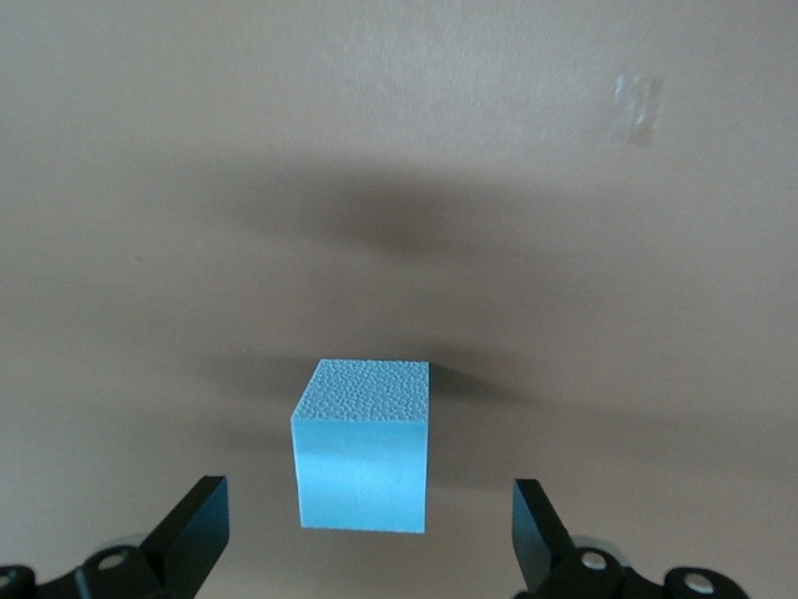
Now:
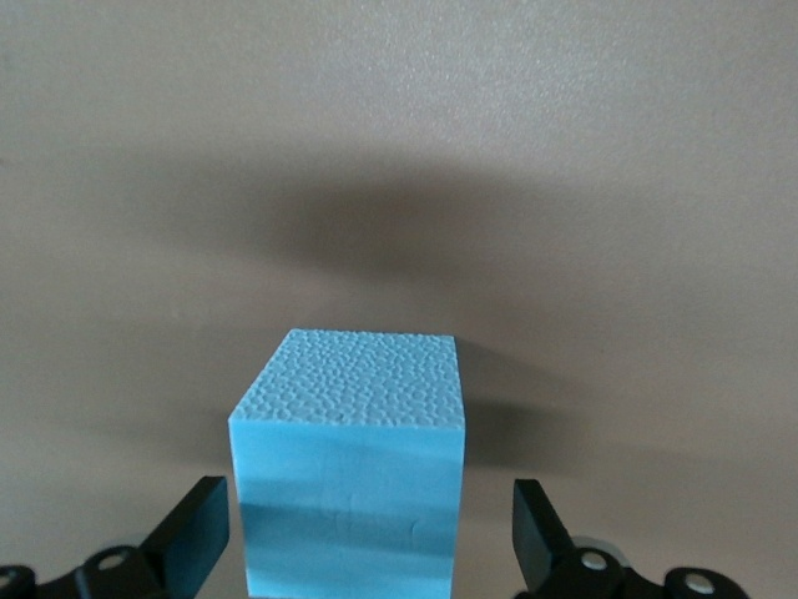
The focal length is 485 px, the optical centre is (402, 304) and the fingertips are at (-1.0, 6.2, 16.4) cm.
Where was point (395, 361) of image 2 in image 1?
[389, 380]
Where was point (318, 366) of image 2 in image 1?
[340, 385]
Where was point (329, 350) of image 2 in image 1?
[347, 373]
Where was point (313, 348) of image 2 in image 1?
[336, 373]
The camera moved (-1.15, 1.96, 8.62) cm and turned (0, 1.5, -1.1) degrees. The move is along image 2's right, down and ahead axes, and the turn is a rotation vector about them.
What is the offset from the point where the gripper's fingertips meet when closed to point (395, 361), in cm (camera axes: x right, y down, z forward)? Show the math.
In image 1: (389, 380)
Lens distortion: small
Without the rotation = (389, 380) rotated by (0, -1.5, 1.1) degrees = (375, 380)
Shift in x = 375 - 395 = -20 px
Pixels from centre = 375 - 402 = -27 px
Depth = (focal length × move right - pixels from centre × move ahead) / shift = (485 × (-1.15) - (-27) × 8.62) / (-20) = (-557.75 - (-232.74)) / (-20) = -325.01 / (-20) = 16.3 cm
Right of the camera = (x - centre x) × depth / focal length = (395 - 402) × 16.3 / 485 = -0.2 cm
Down from the camera = (y - centre y) × depth / focal length = (361 - 304) × 16.3 / 485 = 1.9 cm
Offset = (right, down, depth) - fingertips = (-0.2, 1.9, 16.3) - (-1.0, 6.2, 16.4) = (0.8, -4.3, -0.1) cm
Would closing now pinch that exact spot? no
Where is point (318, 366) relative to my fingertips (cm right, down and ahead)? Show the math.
In image 1: (340, 385)
Lens distortion: small
Without the rotation = (340, 385) rotated by (0, -1.5, 1.1) degrees = (325, 384)
Shift in y = 384 - 366 = 18 px
Pixels from centre = 384 - 304 = 80 px
Depth = (focal length × move down - pixels from centre × move ahead) / shift = (485 × 1.96 - 80 × 8.62) / 18 = (950.6 - 689.6) / 18 = 261 / 18 = 14.5 cm
Right of the camera = (x - centre x) × depth / focal length = (318 - 402) × 14.5 / 485 = -2.5 cm
Down from the camera = (y - centre y) × depth / focal length = (366 - 304) × 14.5 / 485 = 1.9 cm
Offset = (right, down, depth) - fingertips = (-2.5, 1.9, 14.5) - (-1.0, 6.2, 16.4) = (-1.5, -4.3, -1.9) cm
Would closing now pinch that exact spot? no
